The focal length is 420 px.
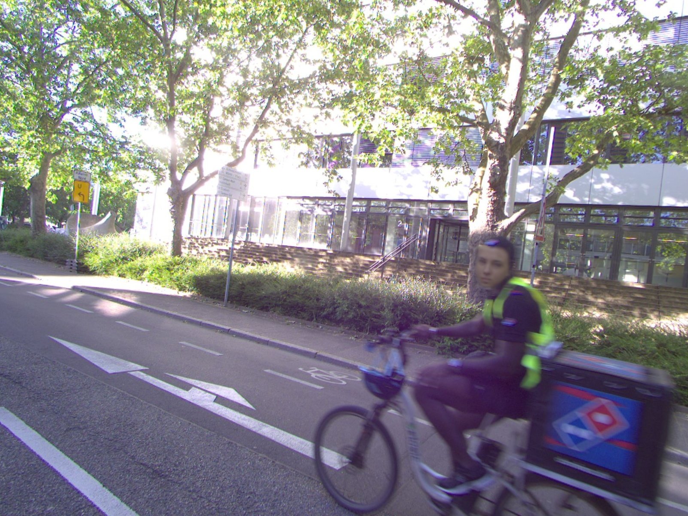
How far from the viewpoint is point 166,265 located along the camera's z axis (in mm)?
13514

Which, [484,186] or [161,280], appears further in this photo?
[161,280]

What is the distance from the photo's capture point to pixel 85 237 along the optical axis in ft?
55.0

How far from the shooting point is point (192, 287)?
40.9ft

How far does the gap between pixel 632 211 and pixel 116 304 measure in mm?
23055

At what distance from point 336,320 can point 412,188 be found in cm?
1460

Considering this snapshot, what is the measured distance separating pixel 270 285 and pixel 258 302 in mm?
985

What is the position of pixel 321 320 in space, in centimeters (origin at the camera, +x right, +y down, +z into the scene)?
(-53, 140, 994)

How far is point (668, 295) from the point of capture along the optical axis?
13103 mm

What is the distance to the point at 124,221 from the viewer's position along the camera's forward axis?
5700 centimetres

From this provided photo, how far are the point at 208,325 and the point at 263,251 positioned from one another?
12942 millimetres

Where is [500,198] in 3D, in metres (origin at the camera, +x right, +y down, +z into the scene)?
(3.18, -1.16, 8.60)

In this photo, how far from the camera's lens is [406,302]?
28.9 feet

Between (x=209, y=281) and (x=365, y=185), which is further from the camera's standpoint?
(x=365, y=185)

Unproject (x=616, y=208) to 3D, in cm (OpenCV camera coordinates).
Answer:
(1169, -205, 1800)

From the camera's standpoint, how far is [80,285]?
40.8 feet

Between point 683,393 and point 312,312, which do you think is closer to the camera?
point 683,393

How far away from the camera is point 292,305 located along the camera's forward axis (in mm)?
10526

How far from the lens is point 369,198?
2449 centimetres

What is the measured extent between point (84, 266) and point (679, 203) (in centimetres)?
2265

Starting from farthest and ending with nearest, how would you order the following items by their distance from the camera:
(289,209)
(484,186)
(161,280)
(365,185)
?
1. (289,209)
2. (365,185)
3. (161,280)
4. (484,186)

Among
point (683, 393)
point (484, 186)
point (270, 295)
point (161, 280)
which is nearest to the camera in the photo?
point (683, 393)

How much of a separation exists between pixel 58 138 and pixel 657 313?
85.6 ft
